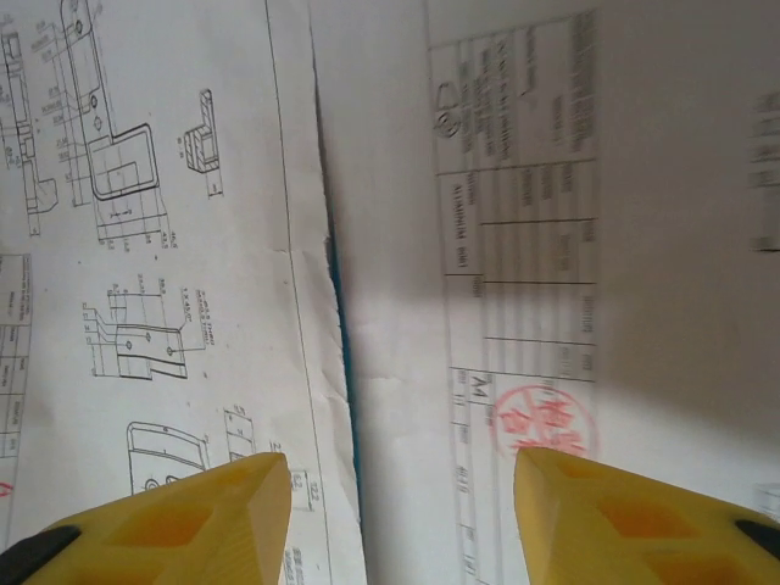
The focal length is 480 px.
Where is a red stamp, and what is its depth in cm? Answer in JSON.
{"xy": [534, 414], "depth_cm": 11.4}
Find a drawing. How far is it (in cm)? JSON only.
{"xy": [201, 149], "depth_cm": 14.9}
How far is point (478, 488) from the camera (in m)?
0.127
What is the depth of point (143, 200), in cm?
16.9
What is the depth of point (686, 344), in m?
0.095
